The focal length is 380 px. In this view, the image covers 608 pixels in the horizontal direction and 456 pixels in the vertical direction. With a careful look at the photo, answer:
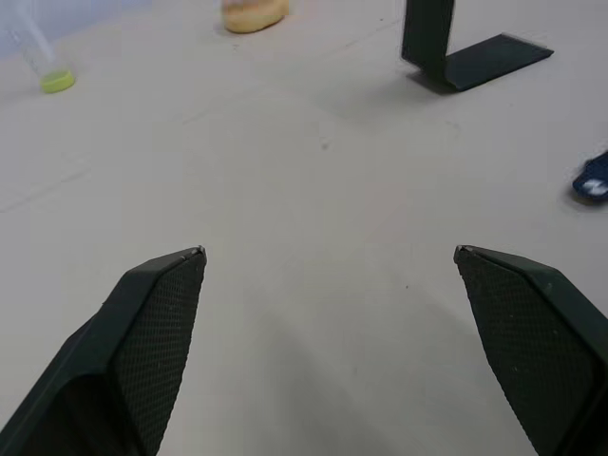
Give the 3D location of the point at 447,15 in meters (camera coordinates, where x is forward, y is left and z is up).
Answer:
(0.248, -0.103, 0.144)

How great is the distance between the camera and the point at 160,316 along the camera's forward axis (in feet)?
0.232

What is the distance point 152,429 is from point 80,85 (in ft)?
1.624

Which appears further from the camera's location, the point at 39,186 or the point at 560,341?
the point at 39,186

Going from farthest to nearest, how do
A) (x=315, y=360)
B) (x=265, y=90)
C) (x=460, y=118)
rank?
(x=265, y=90) → (x=460, y=118) → (x=315, y=360)

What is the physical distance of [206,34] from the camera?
1.619 ft

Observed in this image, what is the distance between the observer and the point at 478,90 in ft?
0.950

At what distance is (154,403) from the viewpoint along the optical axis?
6.8cm

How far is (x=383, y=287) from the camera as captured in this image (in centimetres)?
17.6

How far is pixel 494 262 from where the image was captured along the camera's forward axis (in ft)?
0.278

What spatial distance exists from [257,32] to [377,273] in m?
0.400

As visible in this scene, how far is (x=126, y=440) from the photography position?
62 millimetres

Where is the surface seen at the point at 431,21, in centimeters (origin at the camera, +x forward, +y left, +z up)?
(25.8, -9.6, 14.5)

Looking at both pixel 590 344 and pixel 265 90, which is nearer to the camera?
pixel 590 344

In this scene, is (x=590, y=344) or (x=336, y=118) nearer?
(x=590, y=344)

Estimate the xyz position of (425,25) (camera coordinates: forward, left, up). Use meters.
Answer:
(0.264, -0.093, 0.146)

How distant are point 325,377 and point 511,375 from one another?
0.282 ft

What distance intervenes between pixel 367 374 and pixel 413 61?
0.244 meters

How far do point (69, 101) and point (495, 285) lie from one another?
0.482m

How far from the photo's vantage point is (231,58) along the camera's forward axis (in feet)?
1.383

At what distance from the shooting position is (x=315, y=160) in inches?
10.29

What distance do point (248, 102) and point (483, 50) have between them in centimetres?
21.6

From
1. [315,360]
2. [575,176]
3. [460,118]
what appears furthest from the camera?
[460,118]
